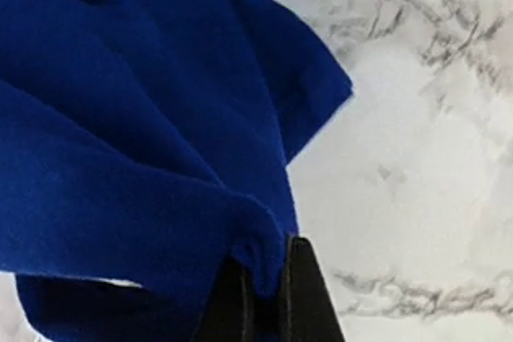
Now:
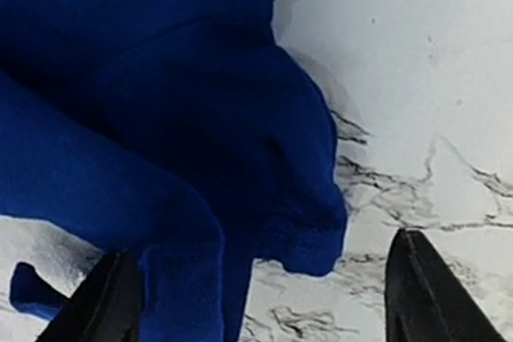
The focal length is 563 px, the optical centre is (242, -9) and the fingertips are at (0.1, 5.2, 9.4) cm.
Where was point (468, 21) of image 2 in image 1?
[313, 165]
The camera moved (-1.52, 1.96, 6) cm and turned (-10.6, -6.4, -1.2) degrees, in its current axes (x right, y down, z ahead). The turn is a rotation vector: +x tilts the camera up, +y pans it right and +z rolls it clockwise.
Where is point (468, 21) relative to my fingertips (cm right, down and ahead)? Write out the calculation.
In image 1: (313, 165)
Lens distortion: too large to triangulate
Estimated depth: about 15.6 cm
Right of the camera: about 6.6 cm
Down from the camera: about 0.9 cm
From the fingertips = (right, down, depth) - fingertips = (6.6, 0.9, 15.6) - (0.1, 5.2, 9.4) = (6.5, -4.3, 6.2) cm
If I closed now, would that point be between the fingertips? no
